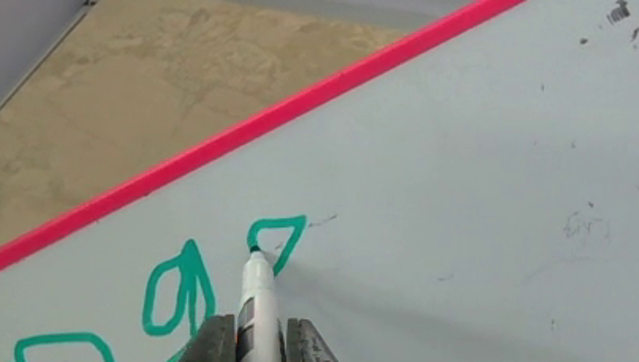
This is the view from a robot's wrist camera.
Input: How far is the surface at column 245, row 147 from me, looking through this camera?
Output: roughly 17.9 cm
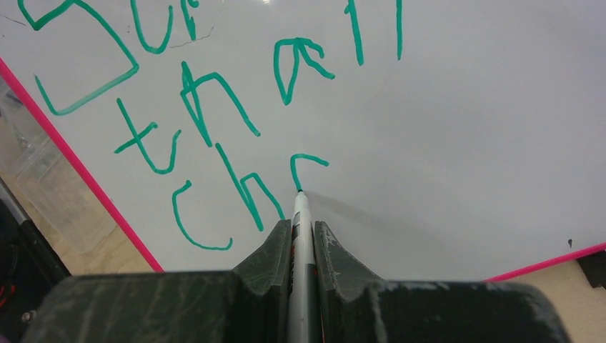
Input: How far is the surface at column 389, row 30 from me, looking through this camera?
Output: roughly 15.9 cm
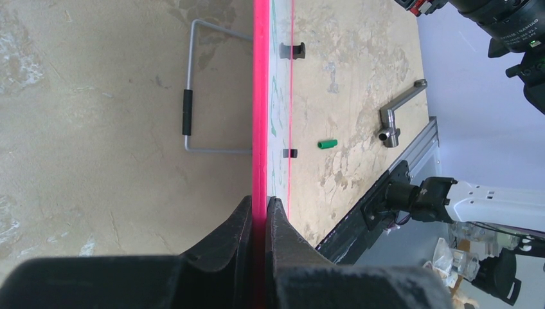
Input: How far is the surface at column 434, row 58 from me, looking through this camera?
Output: roughly 69.3 cm
